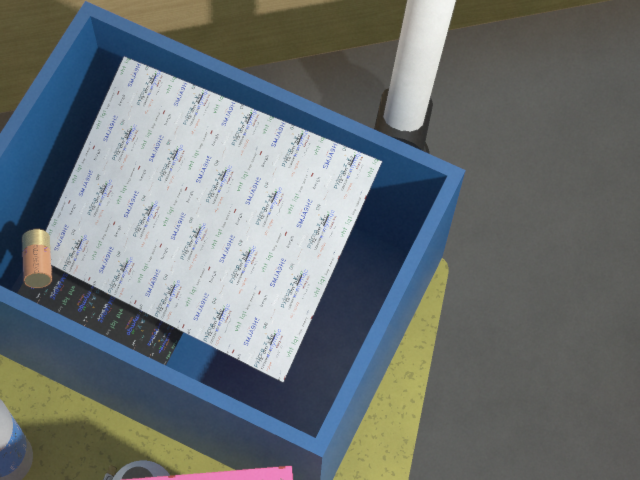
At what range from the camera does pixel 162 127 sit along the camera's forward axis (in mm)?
1376

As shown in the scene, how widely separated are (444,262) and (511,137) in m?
0.168

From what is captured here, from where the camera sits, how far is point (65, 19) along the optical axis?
184.1cm

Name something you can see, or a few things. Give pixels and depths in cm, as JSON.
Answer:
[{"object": "battery", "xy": [36, 258], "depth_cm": 136.7}]

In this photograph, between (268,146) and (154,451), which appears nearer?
(268,146)

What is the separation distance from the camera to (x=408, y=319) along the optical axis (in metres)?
1.484

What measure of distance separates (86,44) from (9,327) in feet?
0.934

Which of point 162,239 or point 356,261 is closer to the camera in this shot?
point 162,239

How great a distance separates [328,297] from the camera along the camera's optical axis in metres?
1.531

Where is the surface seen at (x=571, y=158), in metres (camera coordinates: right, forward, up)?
(0.275, 1.603, 0.089)

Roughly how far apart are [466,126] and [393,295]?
37.1cm

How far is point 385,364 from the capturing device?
57.34 inches

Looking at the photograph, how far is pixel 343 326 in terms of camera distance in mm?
1519

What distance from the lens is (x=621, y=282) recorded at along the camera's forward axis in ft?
5.083

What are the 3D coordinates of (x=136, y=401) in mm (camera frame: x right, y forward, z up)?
(-175, 1396, -154)

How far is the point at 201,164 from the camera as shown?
1.350 m

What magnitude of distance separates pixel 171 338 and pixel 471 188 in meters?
0.382

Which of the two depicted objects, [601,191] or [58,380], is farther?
[601,191]
